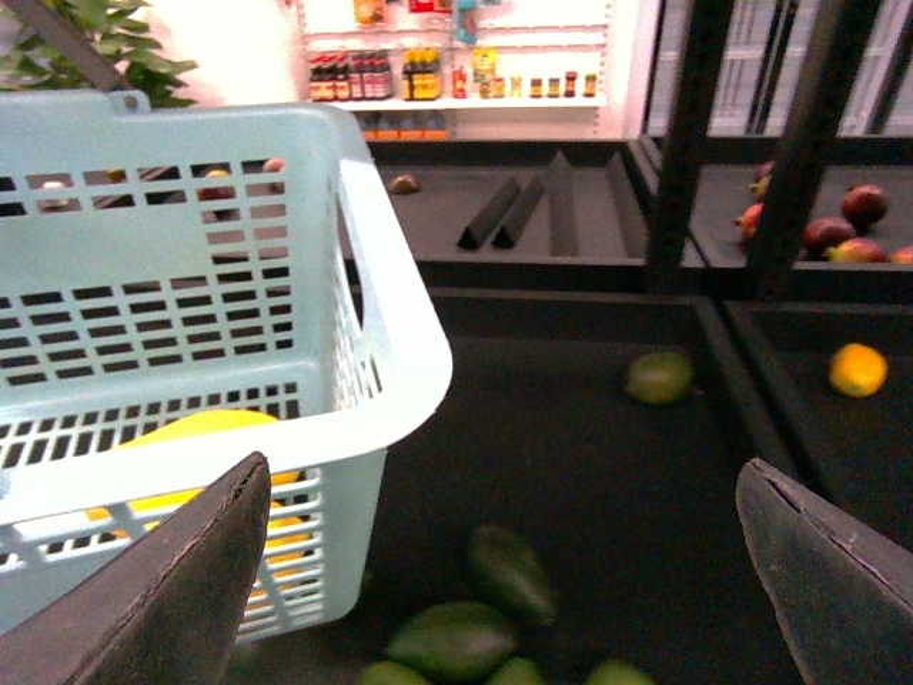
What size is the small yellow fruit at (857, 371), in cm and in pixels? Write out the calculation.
True size ~ 7.4 cm
Endpoints: (849, 396), (866, 345)
Size in the image = sqrt((866 - 849)**2 + (396 - 345)**2) = 54 px
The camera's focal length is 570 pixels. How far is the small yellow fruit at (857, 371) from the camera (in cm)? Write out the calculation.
Distance = focal length * true size / size in the image = 570 * 7.4 / 54 = 78.1 cm
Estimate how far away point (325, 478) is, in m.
0.194
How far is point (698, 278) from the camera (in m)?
0.884
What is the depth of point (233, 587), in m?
0.085
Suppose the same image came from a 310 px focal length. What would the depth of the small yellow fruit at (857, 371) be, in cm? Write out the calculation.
Distance = focal length * true size / size in the image = 310 * 7.4 / 54 = 42.5 cm
